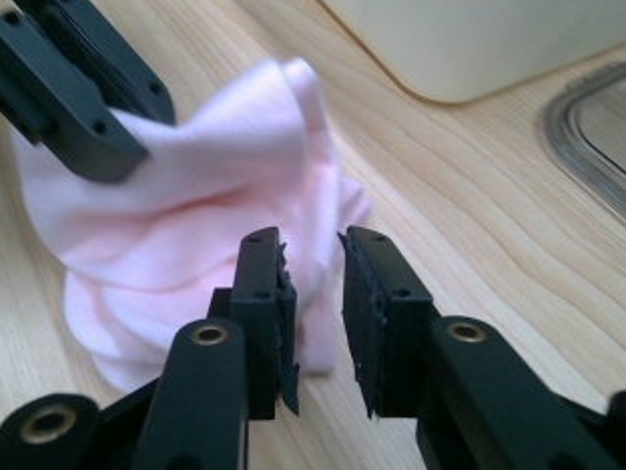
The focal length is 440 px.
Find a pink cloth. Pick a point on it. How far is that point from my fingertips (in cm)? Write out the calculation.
Where the fingertips would meet: pixel (310, 258), depth ≈ 11.2 cm
Pink cloth: pixel (239, 175), depth ≈ 9.7 cm
Forward = object depth - fingertip depth = 9.7 - 11.2 = -1.5 cm
Right of the fingertips ≈ -1.7 cm
Down from the fingertips ≈ -1.9 cm
Distance = sqrt(forward^2 + right^2 + down^2) = sqrt((-1.5)^2 + (-1.7)^2 + (-1.9)^2) = 3.0 cm
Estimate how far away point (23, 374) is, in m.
0.125
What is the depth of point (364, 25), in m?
0.202
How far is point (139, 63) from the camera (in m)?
0.107
